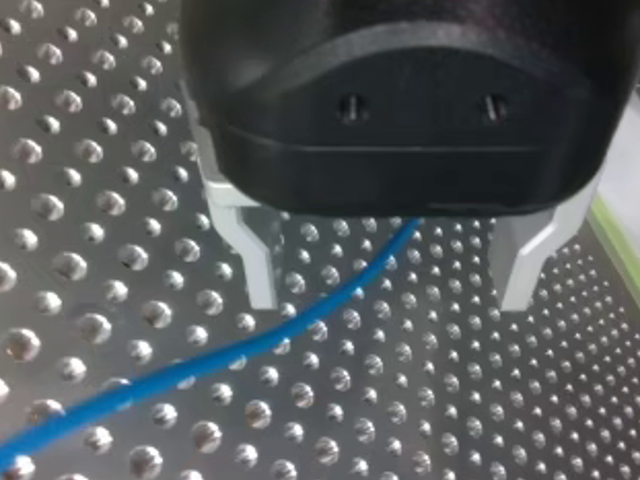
Estimate depth: the spot at pixel (182, 225). Give it in metres. Number only.
=> 0.217
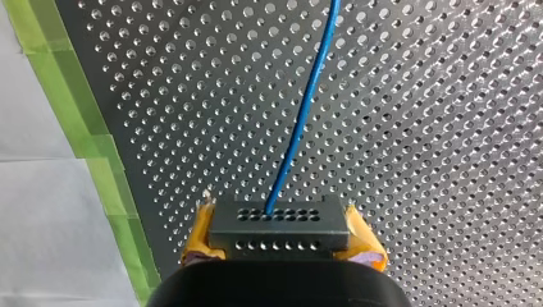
Estimate depth: the spot at pixel (348, 37). Give it in metres. Number only.
=> 0.356
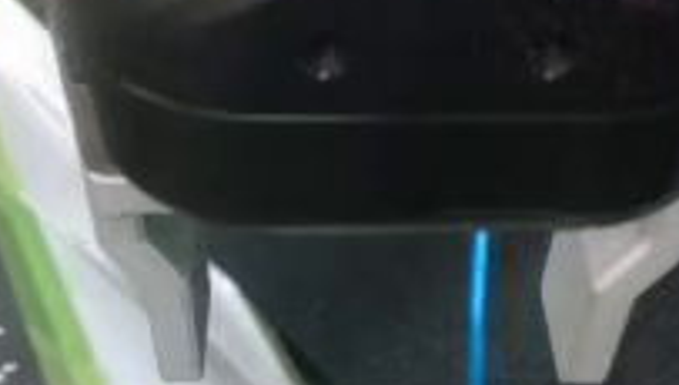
Estimate depth: the spot at pixel (275, 239). Give it in metres. Number only.
=> 0.947
